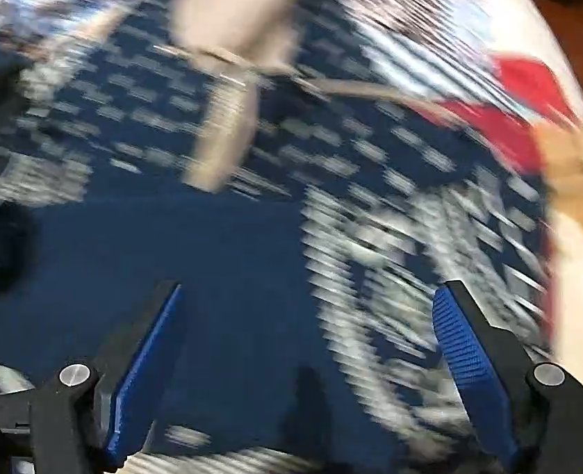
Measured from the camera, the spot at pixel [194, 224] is 0.25 m away.
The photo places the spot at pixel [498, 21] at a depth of 0.37 m.
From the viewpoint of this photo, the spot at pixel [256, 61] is 0.29 m away.
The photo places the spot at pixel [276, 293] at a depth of 0.24 m.
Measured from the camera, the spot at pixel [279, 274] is 0.24 m away.
